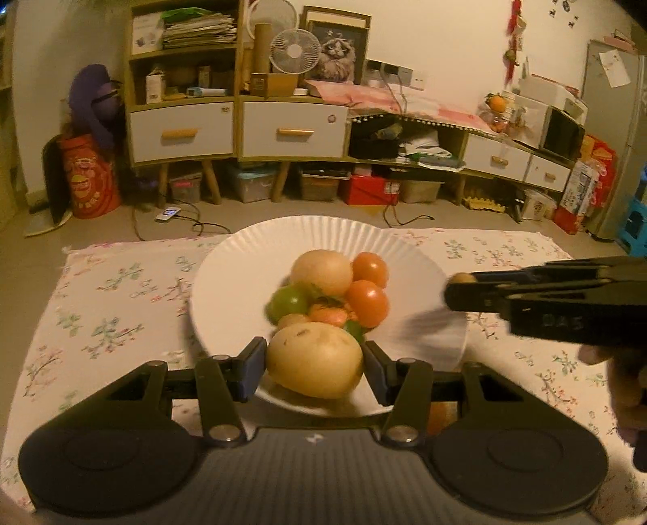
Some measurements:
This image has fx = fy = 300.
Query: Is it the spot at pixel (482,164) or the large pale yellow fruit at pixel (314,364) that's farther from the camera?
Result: The spot at pixel (482,164).
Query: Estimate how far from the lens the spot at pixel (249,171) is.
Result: 105.5 cm.
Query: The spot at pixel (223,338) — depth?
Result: 18.7 cm.
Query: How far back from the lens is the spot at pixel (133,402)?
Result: 6.4 cm.
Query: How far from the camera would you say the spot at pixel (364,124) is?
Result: 98.1 cm.
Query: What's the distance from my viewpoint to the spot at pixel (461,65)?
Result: 109.9 cm.
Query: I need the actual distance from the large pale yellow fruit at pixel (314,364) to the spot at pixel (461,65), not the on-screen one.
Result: 164.5 cm.
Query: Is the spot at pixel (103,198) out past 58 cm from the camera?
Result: Yes.
